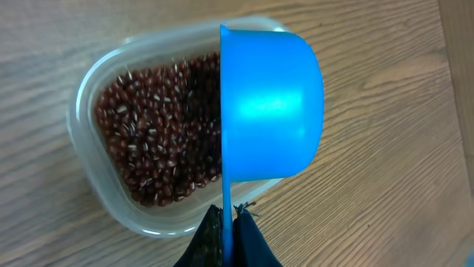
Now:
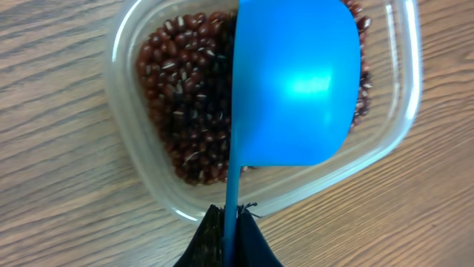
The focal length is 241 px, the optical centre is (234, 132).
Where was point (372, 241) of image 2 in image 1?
[320, 247]
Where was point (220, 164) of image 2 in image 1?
[171, 186]
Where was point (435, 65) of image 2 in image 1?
[343, 94]
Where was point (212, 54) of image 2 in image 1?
[158, 98]
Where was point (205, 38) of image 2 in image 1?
[151, 87]
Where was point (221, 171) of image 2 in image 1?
[173, 192]
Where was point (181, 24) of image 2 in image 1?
[131, 78]
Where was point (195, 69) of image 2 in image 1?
[145, 110]
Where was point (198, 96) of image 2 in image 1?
[149, 131]
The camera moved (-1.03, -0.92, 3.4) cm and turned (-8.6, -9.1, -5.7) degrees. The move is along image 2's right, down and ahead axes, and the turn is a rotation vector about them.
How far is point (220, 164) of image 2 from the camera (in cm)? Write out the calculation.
Same point in image 1: (171, 186)
Lens distortion: small
Corrected for the turn = (171, 186) rotated by (8.6, 9.1, 5.7) degrees = (208, 144)
Parallax in y = 144 - 164 = -20 px
Pixels from centre = 144 - 132 = 12 px
Depth = (focal length · move down - pixels from centre · move ahead) / parallax = (241 · (-0.92) - 12 · 3.4) / (-20) = (-221.72 - 40.8) / (-20) = -262.52 / (-20) = 13.1 cm
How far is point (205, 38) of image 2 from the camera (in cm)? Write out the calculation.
Same point in image 1: (151, 87)
Lens distortion: small
Corrected for the turn = (151, 87) rotated by (8.6, 9.1, 5.7) degrees = (196, 45)
Parallax in x = 196 - 205 = -9 px, too small to triangulate
Depth by eye ≈ 12.5 cm
